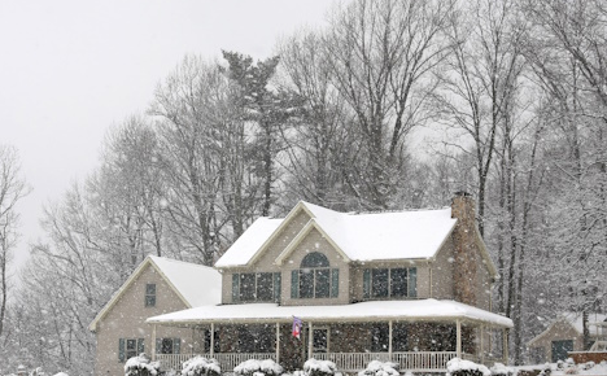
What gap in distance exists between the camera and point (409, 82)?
4564cm

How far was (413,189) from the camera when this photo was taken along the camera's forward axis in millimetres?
47194

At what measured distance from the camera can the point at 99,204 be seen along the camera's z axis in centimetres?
4941

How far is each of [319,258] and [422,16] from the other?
1604 cm

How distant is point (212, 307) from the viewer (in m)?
37.0

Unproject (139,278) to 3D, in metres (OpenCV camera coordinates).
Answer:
(-7.26, 3.99, 40.10)

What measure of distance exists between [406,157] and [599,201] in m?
19.8

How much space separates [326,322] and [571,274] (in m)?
8.92

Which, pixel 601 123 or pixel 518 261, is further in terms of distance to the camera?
pixel 518 261

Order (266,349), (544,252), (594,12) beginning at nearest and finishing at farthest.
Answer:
(594,12) < (266,349) < (544,252)

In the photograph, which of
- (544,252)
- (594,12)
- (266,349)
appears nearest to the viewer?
(594,12)

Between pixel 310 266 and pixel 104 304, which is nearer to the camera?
pixel 310 266

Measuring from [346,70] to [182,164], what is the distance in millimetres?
9942

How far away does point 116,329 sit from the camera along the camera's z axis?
132 ft

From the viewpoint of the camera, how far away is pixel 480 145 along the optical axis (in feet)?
143

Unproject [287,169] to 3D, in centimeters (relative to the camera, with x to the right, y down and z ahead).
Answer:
(-88, -101, 4916)

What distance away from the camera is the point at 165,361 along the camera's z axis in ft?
121

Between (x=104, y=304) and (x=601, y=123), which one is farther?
(x=104, y=304)

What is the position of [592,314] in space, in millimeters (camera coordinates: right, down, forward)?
(14644, 6425, 46895)

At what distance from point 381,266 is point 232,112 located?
53.9ft

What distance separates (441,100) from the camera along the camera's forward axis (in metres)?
43.3

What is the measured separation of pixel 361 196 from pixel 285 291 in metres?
12.3

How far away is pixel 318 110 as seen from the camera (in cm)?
4852
